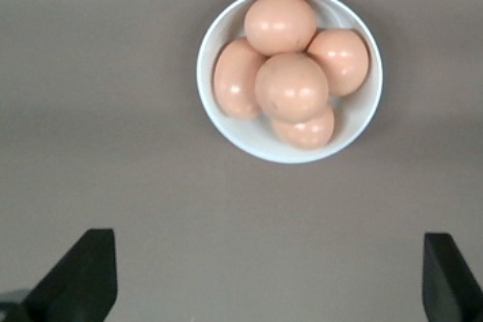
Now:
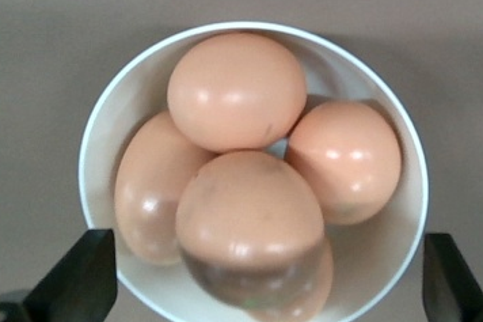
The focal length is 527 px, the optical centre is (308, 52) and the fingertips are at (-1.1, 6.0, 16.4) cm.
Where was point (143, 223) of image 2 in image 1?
[232, 98]
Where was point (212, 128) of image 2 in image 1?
[268, 42]
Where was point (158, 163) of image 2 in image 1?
[238, 65]
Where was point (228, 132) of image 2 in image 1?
[277, 44]
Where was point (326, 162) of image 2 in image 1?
[328, 58]
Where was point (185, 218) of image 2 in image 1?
[260, 84]
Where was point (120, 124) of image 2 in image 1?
[214, 47]
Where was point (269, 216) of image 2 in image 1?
[303, 76]
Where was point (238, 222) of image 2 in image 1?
[288, 80]
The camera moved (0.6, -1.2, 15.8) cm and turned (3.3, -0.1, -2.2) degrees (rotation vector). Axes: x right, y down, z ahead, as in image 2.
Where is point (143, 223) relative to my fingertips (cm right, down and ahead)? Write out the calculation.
In image 1: (232, 98)
Lens distortion: small
Corrected for the turn = (232, 98) rotated by (-3.3, 0.1, 2.2) degrees = (230, 126)
Shift in y = 126 - 223 = -97 px
Pixels from centre = 126 - 52 = 74 px
Depth = (focal length × move down - pixels from centre × move ahead) / shift = (527 × (-1.2) - 74 × 15.8) / (-97) = (-632.4 - 1169.2) / (-97) = -1801.6 / (-97) = 18.6 cm
Right of the camera = (x - centre x) × depth / focal length = (143 - 308) × 18.6 / 527 = -5.8 cm
Down from the camera = (y - centre y) × depth / focal length = (223 - 52) × 18.6 / 527 = 6.0 cm
From the fingertips = (right, down, depth) - fingertips = (-5.8, 6.0, 18.6) - (-1.1, 6.0, 16.4) = (-4.7, 0.0, 2.2) cm
Between the fingers? no
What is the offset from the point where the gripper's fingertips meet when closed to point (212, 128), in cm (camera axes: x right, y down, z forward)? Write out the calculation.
In image 1: (268, 42)
Lens distortion: small
Corrected for the turn = (268, 42) rotated by (-3.3, 0.1, 2.2) degrees = (269, 71)
Shift in x = 269 - 212 = 57 px
Pixels from centre = 269 - 308 = -39 px
Depth = (focal length × move right - pixels from centre × move ahead) / shift = (527 × 0.6 - (-39) × 15.8) / 57 = (316.2 - (-616.2)) / 57 = 932.4 / 57 = 16.4 cm
Right of the camera = (x - centre x) × depth / focal length = (212 - 308) × 16.4 / 527 = -3.0 cm
Down from the camera = (y - centre y) × depth / focal length = (128 - 52) × 16.4 / 527 = 2.4 cm
From the fingertips = (right, down, depth) - fingertips = (-3.0, 2.4, 16.4) - (-1.1, 6.0, 16.4) = (-1.9, -3.6, 0.0) cm
Between the fingers? no
